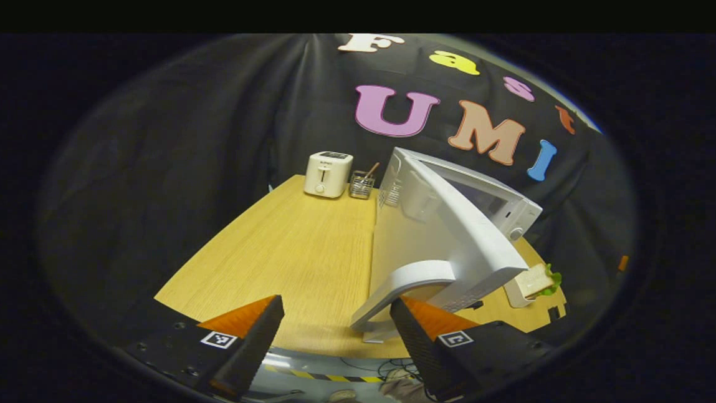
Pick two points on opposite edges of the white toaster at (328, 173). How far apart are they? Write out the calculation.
True span ≈ 13.0 cm
Edge pixels: (306, 169), (347, 178)
Span in the image = √((347 - 306)² + (178 - 169)²) = 42 px
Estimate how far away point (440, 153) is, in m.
0.653
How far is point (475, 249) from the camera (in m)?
0.098
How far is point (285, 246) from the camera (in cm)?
40.4
